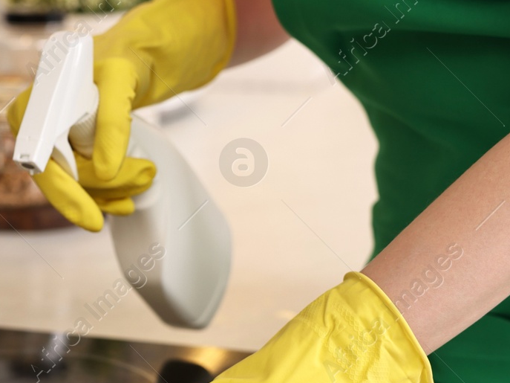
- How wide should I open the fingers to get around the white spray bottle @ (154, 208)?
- Edge to edge, the white spray bottle @ (154, 208) spans 2.5in.
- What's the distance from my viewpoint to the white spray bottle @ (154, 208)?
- The white spray bottle @ (154, 208) has a depth from the camera of 44.4in.
